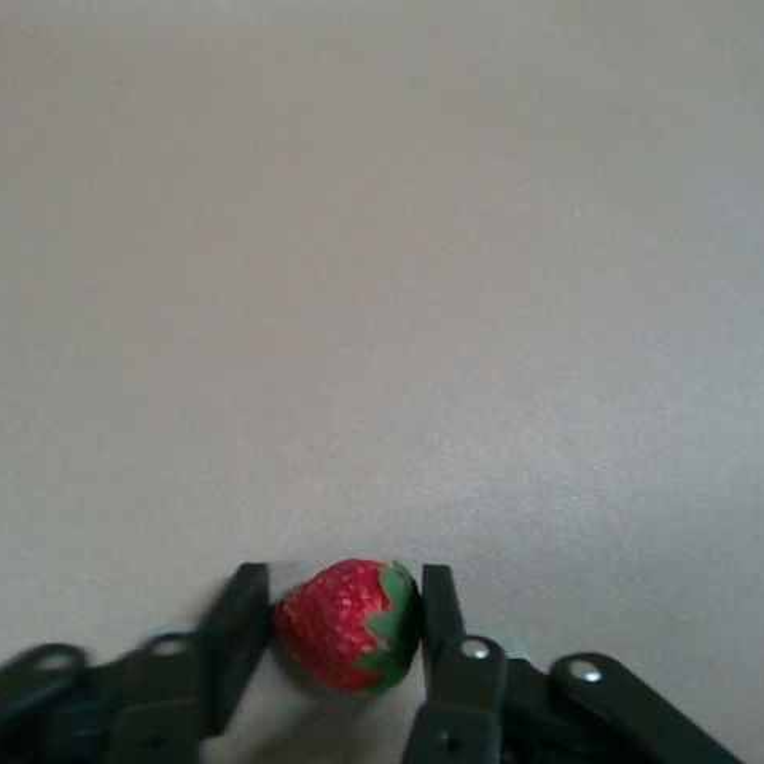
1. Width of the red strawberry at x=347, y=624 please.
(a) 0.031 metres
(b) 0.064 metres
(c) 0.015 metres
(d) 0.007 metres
a
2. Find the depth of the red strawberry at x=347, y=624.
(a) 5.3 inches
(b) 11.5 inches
a
